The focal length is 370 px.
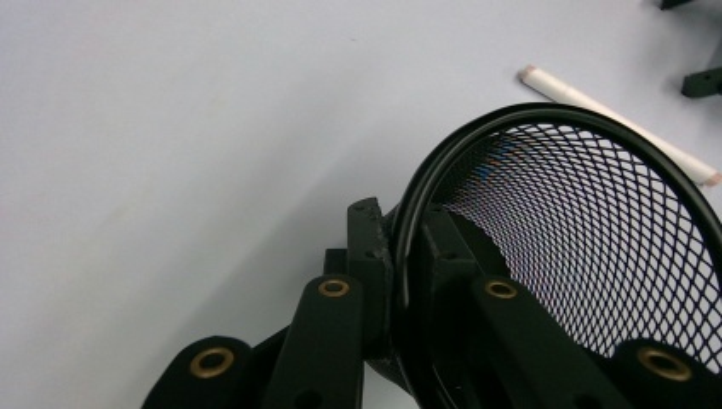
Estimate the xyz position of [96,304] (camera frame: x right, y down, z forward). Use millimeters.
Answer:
(-130, 49, 179)

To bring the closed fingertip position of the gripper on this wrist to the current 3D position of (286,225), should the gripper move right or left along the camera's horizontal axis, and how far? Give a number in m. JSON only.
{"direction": "left", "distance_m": 0.051}

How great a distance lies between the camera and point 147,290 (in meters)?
0.185

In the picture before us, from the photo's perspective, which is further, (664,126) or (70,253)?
(664,126)

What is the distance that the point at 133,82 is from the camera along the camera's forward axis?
8.50 inches

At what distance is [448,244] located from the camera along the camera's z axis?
0.277 ft

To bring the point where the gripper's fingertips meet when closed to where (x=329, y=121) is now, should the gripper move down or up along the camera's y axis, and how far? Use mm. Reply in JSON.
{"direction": "up", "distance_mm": 58}

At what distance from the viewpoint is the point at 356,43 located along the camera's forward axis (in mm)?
245

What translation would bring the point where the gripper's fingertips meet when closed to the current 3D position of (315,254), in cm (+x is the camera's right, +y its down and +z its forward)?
(-3.4, 2.0, 8.8)

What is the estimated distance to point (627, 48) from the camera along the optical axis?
0.280 meters

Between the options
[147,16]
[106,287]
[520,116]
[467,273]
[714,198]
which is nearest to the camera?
[467,273]

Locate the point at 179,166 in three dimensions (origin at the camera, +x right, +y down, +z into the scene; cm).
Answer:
(-10.1, -2.2, 20.5)

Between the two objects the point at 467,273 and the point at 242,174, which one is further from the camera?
the point at 242,174

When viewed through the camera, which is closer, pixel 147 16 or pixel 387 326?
pixel 387 326

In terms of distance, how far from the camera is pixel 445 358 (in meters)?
0.077

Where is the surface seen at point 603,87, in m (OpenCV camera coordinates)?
(0.175, -0.085, 0.266)

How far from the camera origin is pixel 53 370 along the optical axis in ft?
0.556

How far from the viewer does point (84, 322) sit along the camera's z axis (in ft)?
0.579

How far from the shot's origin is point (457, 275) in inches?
3.06

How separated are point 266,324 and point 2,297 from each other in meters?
0.124

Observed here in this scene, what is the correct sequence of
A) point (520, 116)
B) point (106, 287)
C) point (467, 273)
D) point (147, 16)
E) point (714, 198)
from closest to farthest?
point (467, 273) < point (520, 116) < point (106, 287) < point (147, 16) < point (714, 198)

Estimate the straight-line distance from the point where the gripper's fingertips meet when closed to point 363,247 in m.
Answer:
0.028

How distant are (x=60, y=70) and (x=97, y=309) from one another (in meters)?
0.140

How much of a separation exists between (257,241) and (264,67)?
0.110 m

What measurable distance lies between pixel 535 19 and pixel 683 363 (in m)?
0.285

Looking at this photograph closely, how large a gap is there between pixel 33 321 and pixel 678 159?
1.281 ft

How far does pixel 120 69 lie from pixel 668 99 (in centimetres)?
37.4
